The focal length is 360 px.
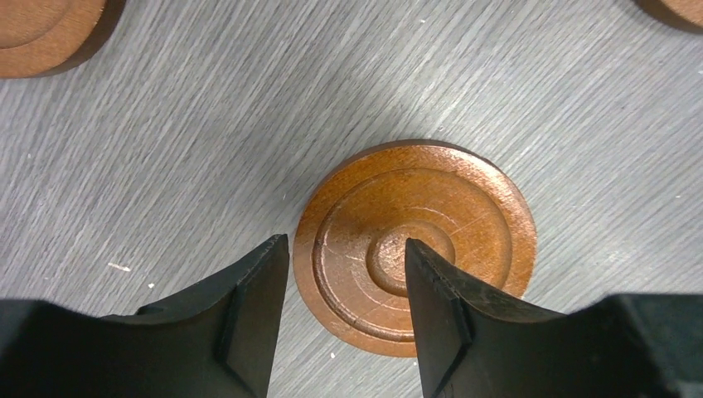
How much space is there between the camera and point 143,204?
167mm

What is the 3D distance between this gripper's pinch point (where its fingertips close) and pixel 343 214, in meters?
0.01

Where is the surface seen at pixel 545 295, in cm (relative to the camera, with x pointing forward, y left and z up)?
(18.0, -9.8, -4.8)

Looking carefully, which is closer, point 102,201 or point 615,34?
point 615,34

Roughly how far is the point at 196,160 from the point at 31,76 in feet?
0.23

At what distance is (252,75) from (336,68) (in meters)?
0.03

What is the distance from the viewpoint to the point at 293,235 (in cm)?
17.1

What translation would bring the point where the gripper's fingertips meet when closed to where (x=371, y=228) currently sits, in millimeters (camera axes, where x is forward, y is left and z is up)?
(11, -12, 6)

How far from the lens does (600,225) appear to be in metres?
0.17

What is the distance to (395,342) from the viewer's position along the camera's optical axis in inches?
7.07

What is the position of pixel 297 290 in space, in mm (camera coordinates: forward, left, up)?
(182, 27, -45)

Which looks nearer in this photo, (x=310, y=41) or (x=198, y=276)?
(x=310, y=41)

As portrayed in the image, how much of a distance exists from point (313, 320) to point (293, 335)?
15 millimetres

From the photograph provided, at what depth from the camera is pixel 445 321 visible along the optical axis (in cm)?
8.6

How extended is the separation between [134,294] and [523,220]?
19.4 centimetres

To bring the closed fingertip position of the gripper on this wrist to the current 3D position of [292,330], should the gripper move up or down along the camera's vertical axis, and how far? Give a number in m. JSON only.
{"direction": "down", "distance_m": 0.051}

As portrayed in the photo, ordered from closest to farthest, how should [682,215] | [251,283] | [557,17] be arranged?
[251,283]
[557,17]
[682,215]

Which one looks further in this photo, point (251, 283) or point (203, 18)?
point (203, 18)

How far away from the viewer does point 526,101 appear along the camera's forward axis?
14.6cm

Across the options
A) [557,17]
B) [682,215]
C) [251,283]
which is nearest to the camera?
[251,283]

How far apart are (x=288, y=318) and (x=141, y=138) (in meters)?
0.11

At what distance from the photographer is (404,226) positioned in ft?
0.53

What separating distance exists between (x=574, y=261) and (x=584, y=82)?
8.4cm

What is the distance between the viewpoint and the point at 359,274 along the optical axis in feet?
0.55

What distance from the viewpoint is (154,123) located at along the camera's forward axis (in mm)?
153

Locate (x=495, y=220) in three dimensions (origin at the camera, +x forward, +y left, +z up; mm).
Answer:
(156, -63, -9)

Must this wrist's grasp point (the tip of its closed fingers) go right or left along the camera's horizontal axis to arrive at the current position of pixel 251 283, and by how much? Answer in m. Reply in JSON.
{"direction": "left", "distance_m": 0.024}
